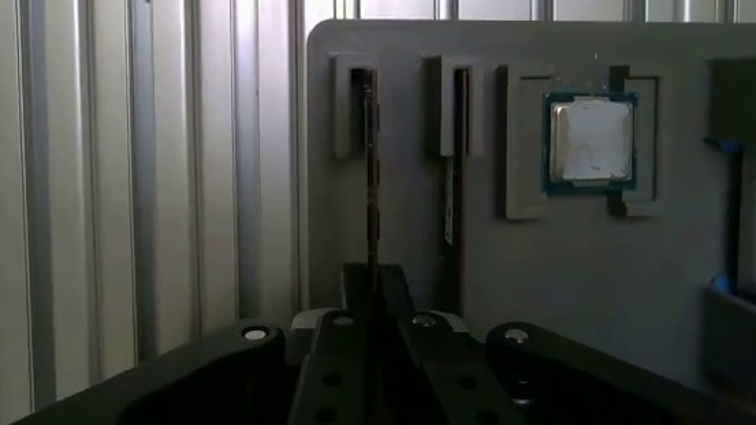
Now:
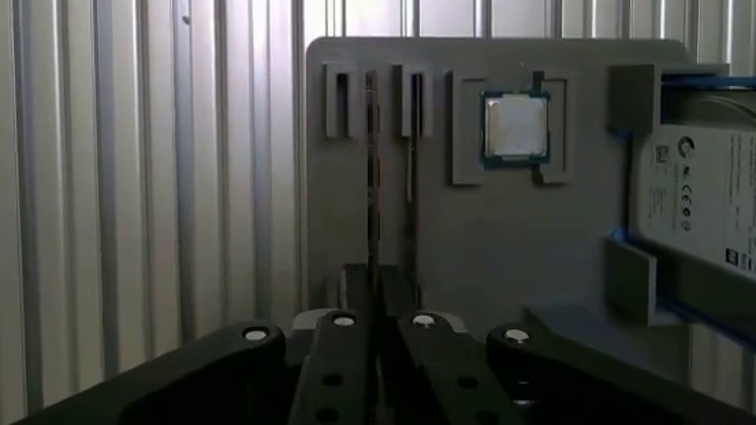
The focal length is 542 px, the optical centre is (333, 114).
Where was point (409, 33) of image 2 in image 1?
[444, 12]
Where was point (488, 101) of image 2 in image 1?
[555, 107]
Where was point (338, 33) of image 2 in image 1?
[350, 13]
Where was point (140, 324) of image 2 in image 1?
hidden
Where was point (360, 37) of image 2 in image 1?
[380, 20]
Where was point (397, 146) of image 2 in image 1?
[431, 168]
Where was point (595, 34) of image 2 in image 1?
[689, 17]
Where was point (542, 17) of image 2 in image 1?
out of view
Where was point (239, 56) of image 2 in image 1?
[218, 45]
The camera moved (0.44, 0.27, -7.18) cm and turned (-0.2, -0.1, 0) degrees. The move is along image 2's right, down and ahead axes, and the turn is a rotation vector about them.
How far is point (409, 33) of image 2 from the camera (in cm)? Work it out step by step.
Match in image 1: (444, 12)
Lens distortion: small
Without the rotation = (444, 12) rotated by (0.2, 0.1, 0) degrees = (445, 10)
Disparity in x = 445 - 409 = 36 px
Pixels from centre = 445 - 333 = 112 px
Depth = (focal length * move right - pixels from centre * move ahead) / disparity = (542 * 0.44 - 112 * (-7.18)) / 36 = (238.48 - (-804.16)) / 36 = 1042.64 / 36 = 29.0 cm
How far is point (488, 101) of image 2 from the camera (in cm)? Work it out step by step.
Match in image 1: (555, 107)
Lens distortion: small
Without the rotation = (555, 107) rotated by (0.2, 0.1, 0) degrees = (556, 105)
Disparity in x = 556 - 488 = 68 px
Pixels from centre = 556 - 333 = 223 px
Depth = (focal length * move right - pixels from centre * move ahead) / disparity = (542 * 0.44 - 223 * (-7.18)) / 68 = (238.48 - (-1601.14)) / 68 = 1839.62 / 68 = 27.1 cm
